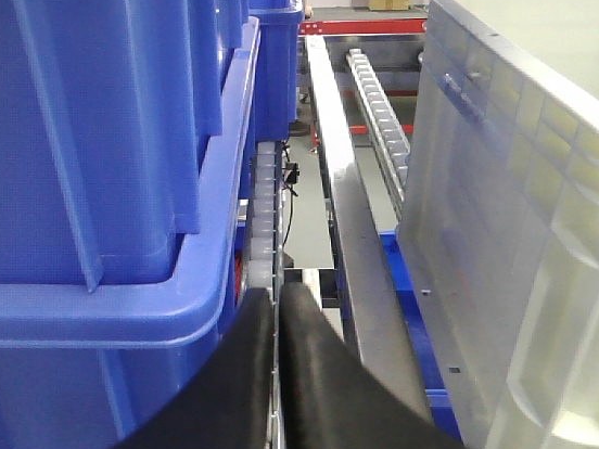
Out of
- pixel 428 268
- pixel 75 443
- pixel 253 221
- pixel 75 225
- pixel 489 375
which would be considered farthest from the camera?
pixel 253 221

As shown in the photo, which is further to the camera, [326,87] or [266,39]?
[326,87]

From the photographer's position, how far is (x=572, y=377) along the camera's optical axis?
0.227 metres

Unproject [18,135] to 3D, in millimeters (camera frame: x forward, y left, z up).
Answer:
(156, 84, 27)

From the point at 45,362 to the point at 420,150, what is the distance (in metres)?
0.309

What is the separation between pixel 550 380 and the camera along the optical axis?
242mm

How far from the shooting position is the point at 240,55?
44.0cm

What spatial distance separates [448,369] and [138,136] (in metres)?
0.265

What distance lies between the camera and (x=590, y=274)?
0.683 feet

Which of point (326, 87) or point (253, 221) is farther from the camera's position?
point (326, 87)

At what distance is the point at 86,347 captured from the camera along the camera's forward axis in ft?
0.613

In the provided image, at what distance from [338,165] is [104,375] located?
0.405 meters

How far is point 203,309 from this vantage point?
177 mm

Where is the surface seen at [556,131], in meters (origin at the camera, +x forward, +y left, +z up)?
(0.214, -0.101, 0.037)

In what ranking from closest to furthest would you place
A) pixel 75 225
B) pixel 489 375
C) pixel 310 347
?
1. pixel 310 347
2. pixel 75 225
3. pixel 489 375

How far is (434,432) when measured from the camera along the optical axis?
0.068 m

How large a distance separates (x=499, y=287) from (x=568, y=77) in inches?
8.62

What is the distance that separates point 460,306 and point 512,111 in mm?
142

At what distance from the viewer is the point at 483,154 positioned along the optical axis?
0.298 m

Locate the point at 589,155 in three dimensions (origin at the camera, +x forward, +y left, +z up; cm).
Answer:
(19.8, -10.5, 2.5)

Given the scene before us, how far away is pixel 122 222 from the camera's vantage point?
17.2 cm

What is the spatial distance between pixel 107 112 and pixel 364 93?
0.714 meters
